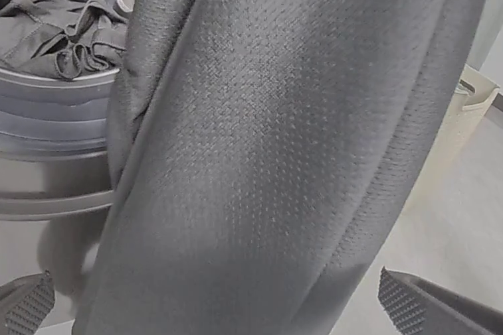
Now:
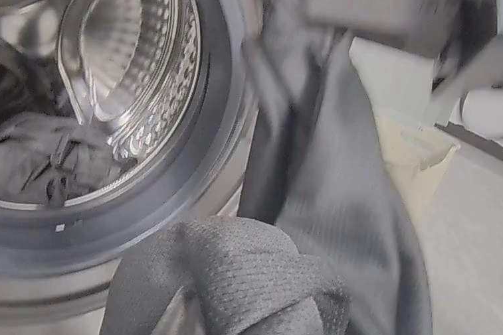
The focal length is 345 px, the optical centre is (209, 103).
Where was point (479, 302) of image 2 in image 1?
[501, 258]
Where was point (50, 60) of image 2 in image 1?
out of view
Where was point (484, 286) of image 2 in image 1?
out of view
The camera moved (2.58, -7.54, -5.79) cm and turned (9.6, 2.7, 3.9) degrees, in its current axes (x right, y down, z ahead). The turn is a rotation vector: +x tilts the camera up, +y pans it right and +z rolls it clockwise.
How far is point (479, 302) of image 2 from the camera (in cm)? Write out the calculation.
In image 1: (501, 258)
Lens distortion: too large to triangulate
Estimated depth ≈ 71.1 cm
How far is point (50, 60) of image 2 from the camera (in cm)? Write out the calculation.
In image 1: out of view, so can't triangulate
Estimated depth ≈ 49.7 cm
